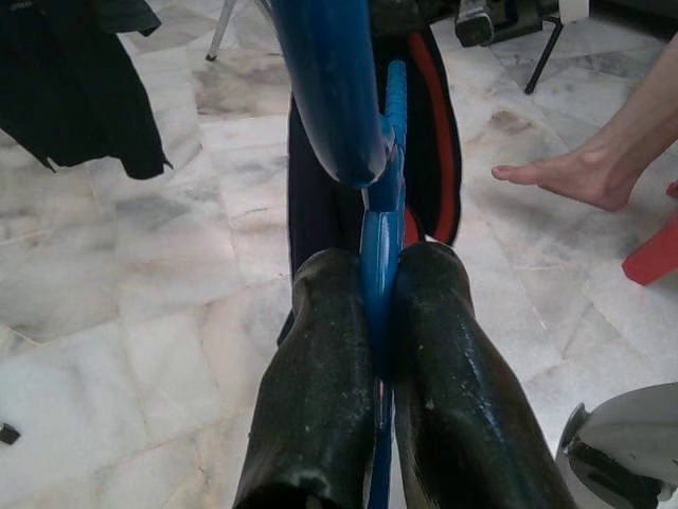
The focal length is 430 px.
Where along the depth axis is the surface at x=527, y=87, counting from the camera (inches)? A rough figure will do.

48 in

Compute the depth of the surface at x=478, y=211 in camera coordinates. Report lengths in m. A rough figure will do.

1.00 m

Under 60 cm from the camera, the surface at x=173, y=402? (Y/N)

N

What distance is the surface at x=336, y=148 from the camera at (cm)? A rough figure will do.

7 cm

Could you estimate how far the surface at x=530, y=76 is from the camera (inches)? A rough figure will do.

49 in

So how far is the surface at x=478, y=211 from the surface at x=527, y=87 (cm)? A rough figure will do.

49 cm

